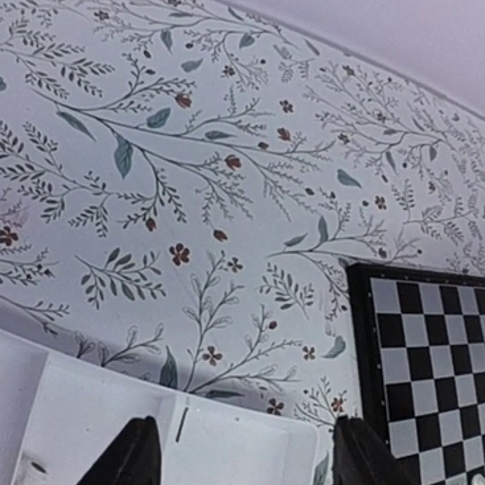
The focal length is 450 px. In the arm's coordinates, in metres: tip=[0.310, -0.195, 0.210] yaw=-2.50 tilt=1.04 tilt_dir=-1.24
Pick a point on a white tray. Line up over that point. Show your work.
White tray: pixel (237, 471)
Where the gripper would land: (100, 434)
Error right in the picture ≈ 0.095 m
Error up in the picture ≈ -0.021 m
Picture right, in the arm's axes = (cos(yaw), sin(yaw)) = (cos(-2.50), sin(-2.50)) = (-0.801, -0.598)
Picture up, in the arm's axes = (-sin(yaw), cos(yaw)) = (0.598, -0.801)
Move = error right × picture right + error up × picture up = 0.095 × (-0.801, -0.598) + (-0.021) × (0.598, -0.801) = (-0.089, -0.040) m
Target = tip + move = (0.310, -0.195) + (-0.089, -0.040) = (0.221, -0.235) m
Distance to move = √((-0.089)² + (-0.040)²) = 0.098 m
Lined up before moving (within 0.02 m)? 0.098 ≥ 0.02, so no
